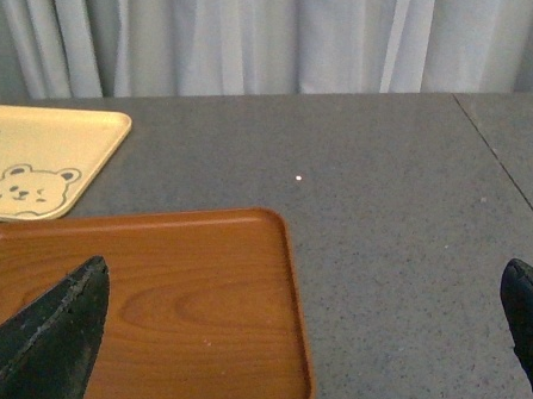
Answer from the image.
How far to go forward till I'm level with the brown wooden tray seen at (203, 361)? Use m. Just the number.
Answer:
0.150
The brown wooden tray seen at (203, 361), relative to the gripper: left side or right side?
Answer:
left
